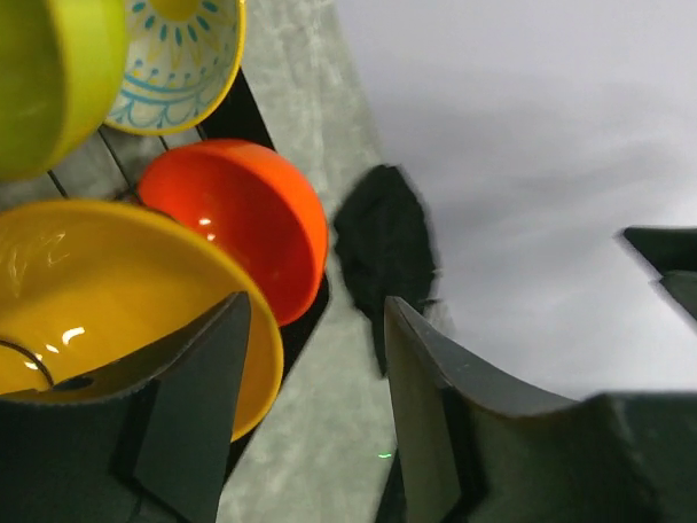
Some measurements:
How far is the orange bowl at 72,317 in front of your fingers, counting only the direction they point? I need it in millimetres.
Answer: 18
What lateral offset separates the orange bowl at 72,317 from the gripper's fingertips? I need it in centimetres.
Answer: left 10.8
